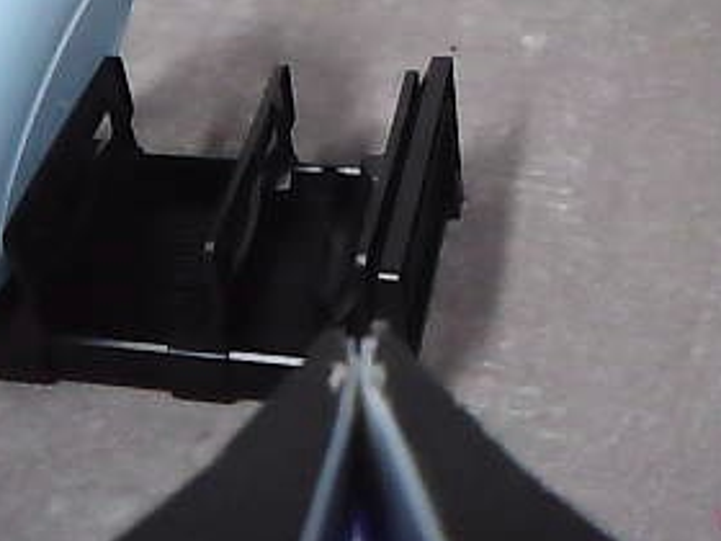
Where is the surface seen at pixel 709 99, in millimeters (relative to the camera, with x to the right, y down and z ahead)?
(160, -78, 527)

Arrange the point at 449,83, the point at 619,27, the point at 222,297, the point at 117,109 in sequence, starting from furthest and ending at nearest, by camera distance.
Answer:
the point at 619,27, the point at 117,109, the point at 449,83, the point at 222,297

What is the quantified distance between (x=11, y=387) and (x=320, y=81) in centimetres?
21.1

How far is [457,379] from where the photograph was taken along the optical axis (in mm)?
438

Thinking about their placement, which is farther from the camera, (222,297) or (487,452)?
(222,297)

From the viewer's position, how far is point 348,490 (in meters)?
0.117

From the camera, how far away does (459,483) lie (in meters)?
0.096

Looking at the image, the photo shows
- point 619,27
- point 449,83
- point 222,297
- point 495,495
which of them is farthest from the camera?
point 619,27

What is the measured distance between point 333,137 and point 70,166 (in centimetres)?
14.0

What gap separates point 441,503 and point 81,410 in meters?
0.372

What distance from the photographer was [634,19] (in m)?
0.572

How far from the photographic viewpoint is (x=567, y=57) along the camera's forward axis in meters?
0.557

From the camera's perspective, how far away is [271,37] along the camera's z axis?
1.949 ft

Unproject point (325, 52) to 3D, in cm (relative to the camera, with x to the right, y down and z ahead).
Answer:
(-1.8, -11.0, 58.1)

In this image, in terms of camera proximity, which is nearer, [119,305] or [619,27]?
[119,305]

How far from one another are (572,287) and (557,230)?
0.031 m

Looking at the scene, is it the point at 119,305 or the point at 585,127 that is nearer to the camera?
the point at 119,305

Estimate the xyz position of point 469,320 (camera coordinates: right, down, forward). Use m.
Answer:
(0.043, 0.019, 0.457)

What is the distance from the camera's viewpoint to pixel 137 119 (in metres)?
0.561

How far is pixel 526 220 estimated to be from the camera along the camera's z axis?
1.602 ft

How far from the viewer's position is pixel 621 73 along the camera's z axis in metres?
0.545

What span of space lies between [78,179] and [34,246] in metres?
0.065

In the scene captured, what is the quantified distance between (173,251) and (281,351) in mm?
79
